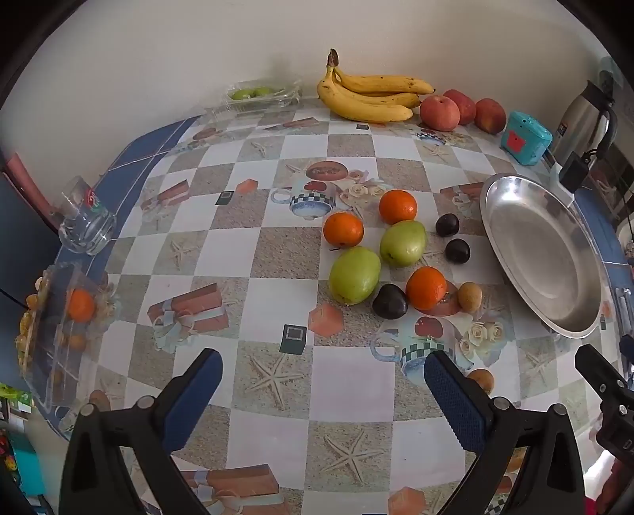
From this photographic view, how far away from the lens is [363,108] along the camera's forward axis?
327mm

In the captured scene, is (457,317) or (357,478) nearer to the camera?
(357,478)

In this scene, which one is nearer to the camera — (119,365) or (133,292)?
(119,365)

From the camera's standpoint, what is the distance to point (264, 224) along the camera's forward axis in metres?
0.26

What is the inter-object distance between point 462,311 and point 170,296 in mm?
296

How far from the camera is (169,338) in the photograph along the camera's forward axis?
0.20 meters

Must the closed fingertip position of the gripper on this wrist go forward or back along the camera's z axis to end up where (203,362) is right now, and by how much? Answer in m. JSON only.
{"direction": "back", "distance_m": 0.043}

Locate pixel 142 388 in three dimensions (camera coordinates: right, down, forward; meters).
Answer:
(-0.183, 0.111, 0.181)

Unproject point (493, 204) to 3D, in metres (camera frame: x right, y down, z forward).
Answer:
(0.220, -0.096, 0.245)

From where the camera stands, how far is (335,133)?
0.33 meters

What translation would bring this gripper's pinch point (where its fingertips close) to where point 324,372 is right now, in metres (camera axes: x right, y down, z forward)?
(0.003, 0.040, 0.055)

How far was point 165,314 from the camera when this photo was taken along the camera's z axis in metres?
0.22

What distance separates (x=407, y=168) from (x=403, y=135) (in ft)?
0.30

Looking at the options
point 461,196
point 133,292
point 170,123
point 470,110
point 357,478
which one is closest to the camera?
point 357,478

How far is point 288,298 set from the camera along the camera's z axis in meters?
0.22

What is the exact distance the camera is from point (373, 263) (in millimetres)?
193

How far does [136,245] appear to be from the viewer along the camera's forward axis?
264 millimetres

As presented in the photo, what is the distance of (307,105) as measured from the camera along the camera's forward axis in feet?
1.31

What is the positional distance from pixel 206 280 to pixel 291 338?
4.34 inches

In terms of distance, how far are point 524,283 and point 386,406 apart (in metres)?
0.21

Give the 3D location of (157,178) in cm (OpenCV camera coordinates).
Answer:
(-27.9, -17.2, 31.9)

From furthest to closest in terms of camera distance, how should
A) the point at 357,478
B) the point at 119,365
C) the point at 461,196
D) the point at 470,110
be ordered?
the point at 470,110 > the point at 461,196 > the point at 119,365 > the point at 357,478

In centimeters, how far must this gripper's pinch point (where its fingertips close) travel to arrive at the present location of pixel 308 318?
7.7

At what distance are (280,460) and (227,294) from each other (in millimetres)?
159

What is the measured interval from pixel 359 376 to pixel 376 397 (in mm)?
23

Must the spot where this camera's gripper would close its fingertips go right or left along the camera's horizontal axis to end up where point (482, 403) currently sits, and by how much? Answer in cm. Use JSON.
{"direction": "right", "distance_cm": 5.5}

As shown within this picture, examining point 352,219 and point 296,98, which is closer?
point 352,219
